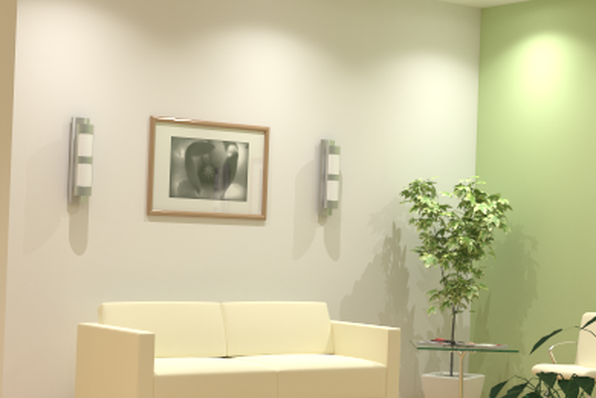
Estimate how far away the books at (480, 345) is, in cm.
992.6
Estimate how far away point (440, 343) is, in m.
10.003
